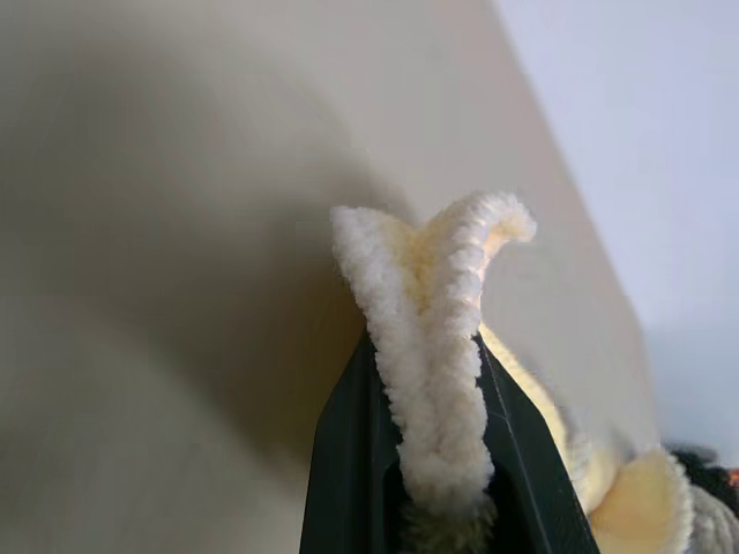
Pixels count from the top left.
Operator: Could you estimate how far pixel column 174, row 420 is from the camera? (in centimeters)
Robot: Pixel column 174, row 420 sits 8.4 cm from the camera.
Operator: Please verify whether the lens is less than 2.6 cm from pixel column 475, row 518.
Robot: Nope
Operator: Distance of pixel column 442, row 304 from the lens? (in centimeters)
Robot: Pixel column 442, row 304 is at a depth of 7.2 cm.
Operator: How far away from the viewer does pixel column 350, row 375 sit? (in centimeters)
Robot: The camera sees pixel column 350, row 375 at a depth of 6.8 cm.
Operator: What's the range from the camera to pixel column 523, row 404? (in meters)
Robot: The distance between the lens and pixel column 523, row 404 is 0.068 m.
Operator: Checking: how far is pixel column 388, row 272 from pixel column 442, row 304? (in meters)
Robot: The vector from pixel column 388, row 272 to pixel column 442, row 304 has a length of 0.012 m.
